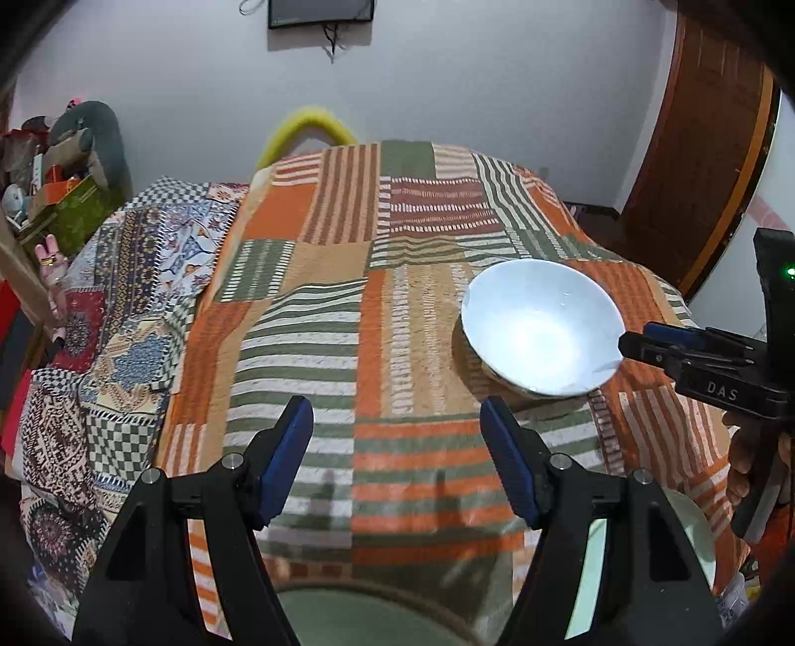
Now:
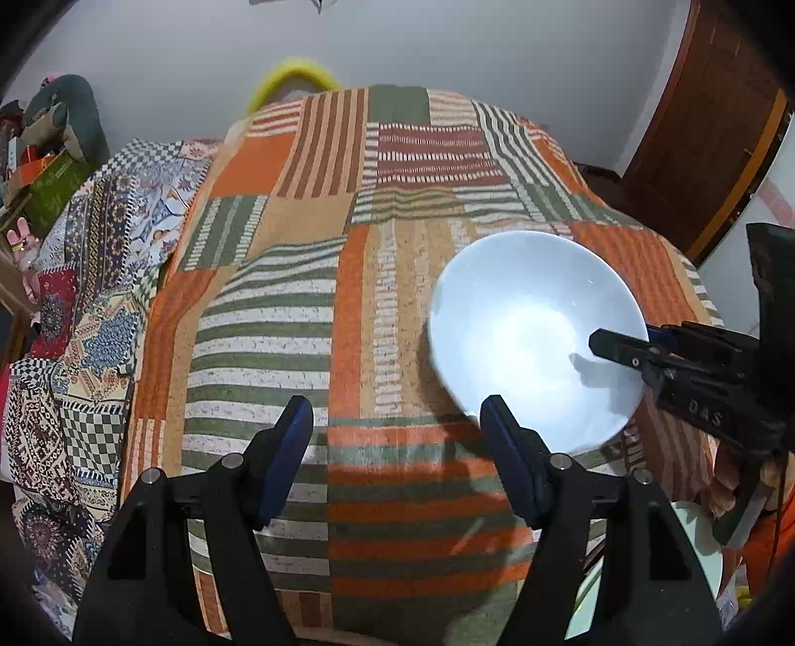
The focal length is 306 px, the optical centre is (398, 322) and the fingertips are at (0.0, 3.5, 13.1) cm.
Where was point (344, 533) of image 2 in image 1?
[365, 510]
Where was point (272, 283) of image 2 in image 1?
[306, 314]
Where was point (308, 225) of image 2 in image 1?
[333, 268]
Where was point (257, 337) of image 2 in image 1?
[296, 355]
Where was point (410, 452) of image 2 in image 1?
[420, 444]
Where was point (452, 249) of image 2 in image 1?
[454, 288]
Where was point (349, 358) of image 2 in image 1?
[372, 372]
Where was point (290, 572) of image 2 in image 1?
[316, 545]
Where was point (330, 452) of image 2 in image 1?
[356, 443]
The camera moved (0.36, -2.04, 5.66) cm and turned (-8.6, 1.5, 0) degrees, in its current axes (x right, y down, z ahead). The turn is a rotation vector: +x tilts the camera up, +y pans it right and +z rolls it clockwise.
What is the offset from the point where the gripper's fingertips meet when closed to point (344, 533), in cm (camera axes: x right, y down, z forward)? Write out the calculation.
In image 1: (365, 510)
Lens distortion: too large to triangulate
Depth by eye ≈ 14.5 cm
Right of the camera ≈ -3.2 cm
Down from the camera ≈ 12.4 cm
From the fingertips = (right, down, depth) − fingertips = (-3.2, 12.4, 14.5) − (0.0, 3.5, 13.1) = (-3.2, 8.9, 1.4) cm
Is that point where the fingertips would close? no
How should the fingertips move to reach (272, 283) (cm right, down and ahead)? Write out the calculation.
In image 1: (306, 314)
Lens distortion: too large to triangulate
Depth by eye ≈ 23.5 cm
Right of the camera ≈ -10.4 cm
Down from the camera ≈ -3.2 cm
From the fingertips = (right, down, depth) − fingertips = (-10.4, -3.2, 23.5) − (0.0, 3.5, 13.1) = (-10.4, -6.7, 10.4) cm
Is that point where the fingertips would close? no
